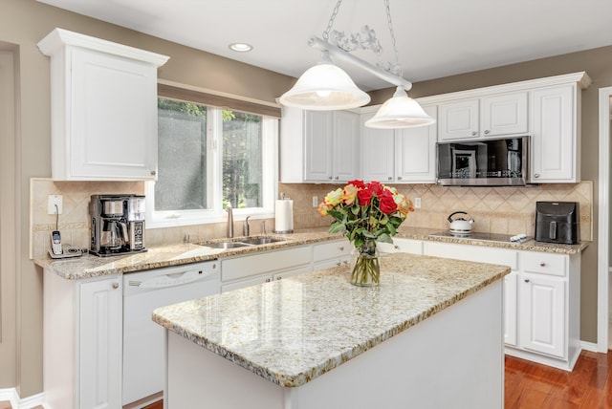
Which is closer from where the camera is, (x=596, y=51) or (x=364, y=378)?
(x=364, y=378)

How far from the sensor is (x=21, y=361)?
2.45 metres

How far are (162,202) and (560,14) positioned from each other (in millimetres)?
3136

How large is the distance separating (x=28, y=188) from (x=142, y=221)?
2.23ft

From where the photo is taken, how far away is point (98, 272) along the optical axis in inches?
83.4

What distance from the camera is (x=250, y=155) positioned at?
386 cm

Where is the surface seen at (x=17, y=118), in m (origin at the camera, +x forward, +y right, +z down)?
(2.46, -1.78, -0.53)

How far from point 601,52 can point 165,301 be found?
12.7ft

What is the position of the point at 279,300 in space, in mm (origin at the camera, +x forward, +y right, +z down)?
(1513, -100, 365)

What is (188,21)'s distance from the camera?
2.76m

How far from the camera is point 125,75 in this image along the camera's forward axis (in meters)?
2.54

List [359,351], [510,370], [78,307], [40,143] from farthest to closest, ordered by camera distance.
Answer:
[510,370] → [40,143] → [78,307] → [359,351]

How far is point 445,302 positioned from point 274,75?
10.0 ft

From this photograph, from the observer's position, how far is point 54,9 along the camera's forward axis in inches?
99.6

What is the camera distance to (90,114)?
7.88 feet

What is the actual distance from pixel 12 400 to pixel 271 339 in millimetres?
2410

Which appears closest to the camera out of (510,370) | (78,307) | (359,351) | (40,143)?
(359,351)

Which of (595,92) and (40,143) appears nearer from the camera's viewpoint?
(40,143)

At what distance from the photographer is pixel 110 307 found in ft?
7.25

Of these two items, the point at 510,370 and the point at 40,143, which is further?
the point at 510,370

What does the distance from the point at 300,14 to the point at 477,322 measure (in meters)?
2.14

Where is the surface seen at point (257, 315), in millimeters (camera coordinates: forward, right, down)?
(1330, -161, 372)

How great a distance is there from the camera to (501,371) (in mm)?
2107
